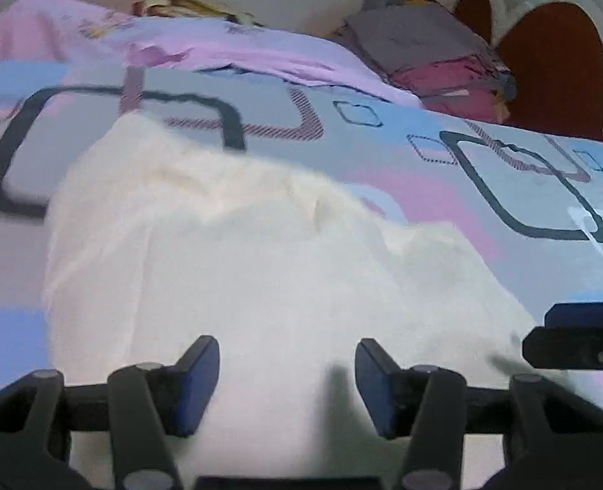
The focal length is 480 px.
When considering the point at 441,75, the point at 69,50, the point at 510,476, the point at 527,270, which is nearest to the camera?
the point at 510,476

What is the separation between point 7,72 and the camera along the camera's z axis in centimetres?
50.4

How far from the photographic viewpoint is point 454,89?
152.0 centimetres

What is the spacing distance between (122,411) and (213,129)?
0.458 metres

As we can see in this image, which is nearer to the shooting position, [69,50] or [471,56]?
[69,50]

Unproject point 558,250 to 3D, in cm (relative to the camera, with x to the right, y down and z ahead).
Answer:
(31.4, 0.8, 52.4)

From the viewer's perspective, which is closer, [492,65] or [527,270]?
[527,270]

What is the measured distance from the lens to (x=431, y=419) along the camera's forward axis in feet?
0.265

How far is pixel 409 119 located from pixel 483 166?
14.2cm

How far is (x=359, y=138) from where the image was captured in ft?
1.962

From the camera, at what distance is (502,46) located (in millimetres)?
1746

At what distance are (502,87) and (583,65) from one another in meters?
0.329

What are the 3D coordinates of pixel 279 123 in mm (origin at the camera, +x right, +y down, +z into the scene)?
(-27, -147, 565)

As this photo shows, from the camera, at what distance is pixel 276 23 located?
1.846 m

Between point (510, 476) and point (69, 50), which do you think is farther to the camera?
point (69, 50)

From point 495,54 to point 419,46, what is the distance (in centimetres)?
31.1

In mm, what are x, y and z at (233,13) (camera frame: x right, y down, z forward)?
(-247, -847, 1586)

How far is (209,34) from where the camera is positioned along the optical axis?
2.693ft

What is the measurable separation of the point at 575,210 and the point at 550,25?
129.5 centimetres

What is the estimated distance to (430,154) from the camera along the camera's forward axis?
62.6cm

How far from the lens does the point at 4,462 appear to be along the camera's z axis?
0.058 m

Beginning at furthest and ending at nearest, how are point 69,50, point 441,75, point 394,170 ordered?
point 441,75 → point 69,50 → point 394,170

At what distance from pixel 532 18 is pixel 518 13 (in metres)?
0.085
